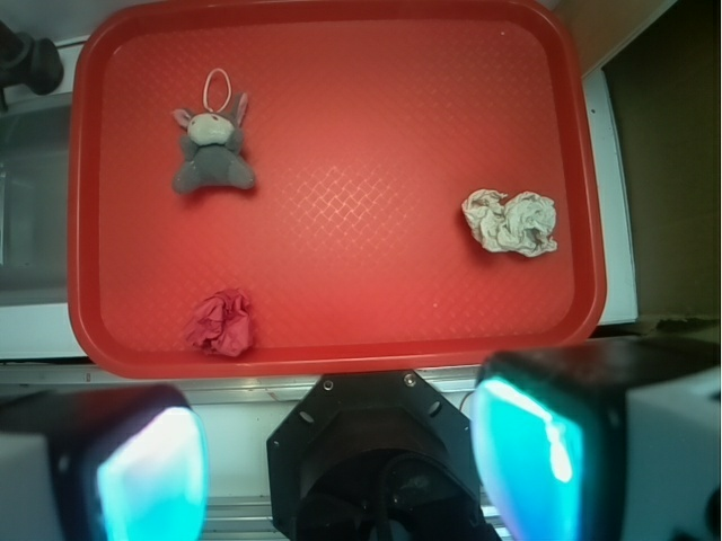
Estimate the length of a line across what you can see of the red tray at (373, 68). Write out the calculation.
Actual span ≈ 41.2 cm
Opposite edges: (70, 189), (596, 189)
Span in the image = 596 - 70 = 526 px
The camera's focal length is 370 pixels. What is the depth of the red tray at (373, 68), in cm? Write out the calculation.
Distance from the camera = focal length · actual span / span in the image = 370 · 41.2 / 526 = 29.0 cm
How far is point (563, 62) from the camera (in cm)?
29.2
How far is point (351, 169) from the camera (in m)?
0.295
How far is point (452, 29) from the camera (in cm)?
30.0
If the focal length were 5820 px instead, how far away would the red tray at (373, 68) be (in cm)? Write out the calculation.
Distance from the camera = focal length · actual span / span in the image = 5820 · 41.2 / 526 = 455.9 cm
